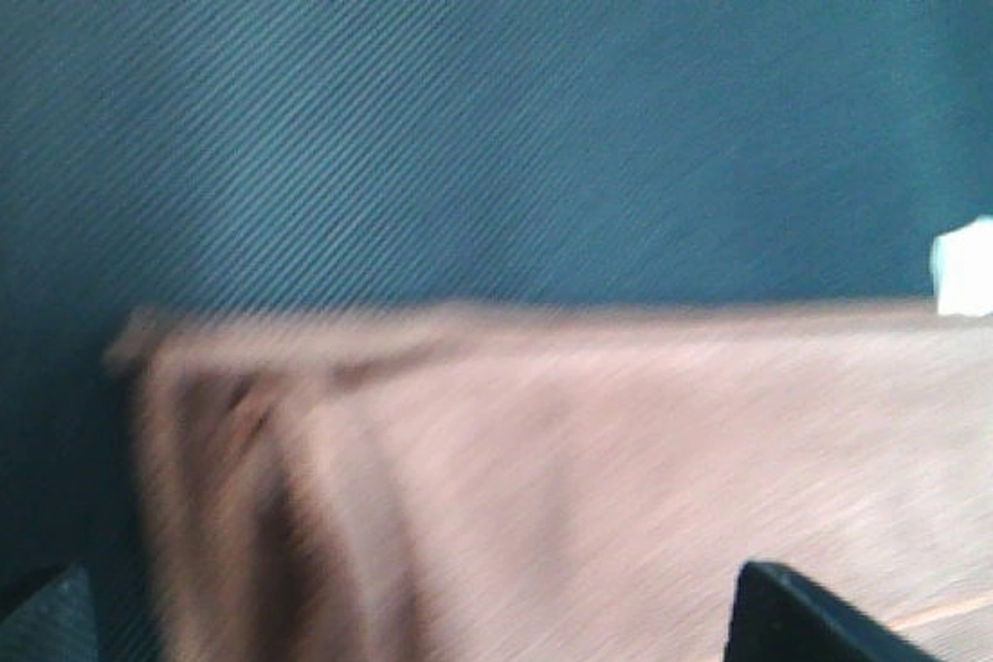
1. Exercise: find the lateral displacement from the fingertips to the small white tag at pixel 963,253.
Right 6.5 inches.
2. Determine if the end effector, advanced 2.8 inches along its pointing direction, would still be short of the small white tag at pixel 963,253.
Yes.
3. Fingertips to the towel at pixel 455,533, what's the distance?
2.0 inches.
